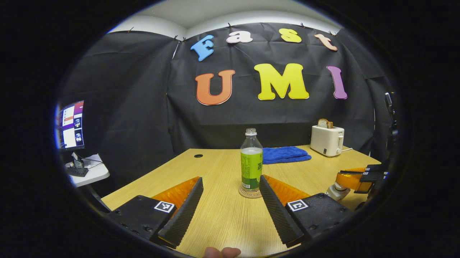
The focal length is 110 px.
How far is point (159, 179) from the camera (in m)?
0.350
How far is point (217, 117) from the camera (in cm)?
73.7
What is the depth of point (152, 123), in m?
0.697
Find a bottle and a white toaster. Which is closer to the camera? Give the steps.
Bottle: at (251, 147), depth ~ 26.3 cm
White toaster: at (326, 143), depth ~ 41.9 cm
Depths: 26.3 < 41.9
Closer to the camera: bottle
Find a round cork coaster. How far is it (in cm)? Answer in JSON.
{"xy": [254, 194], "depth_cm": 26.4}
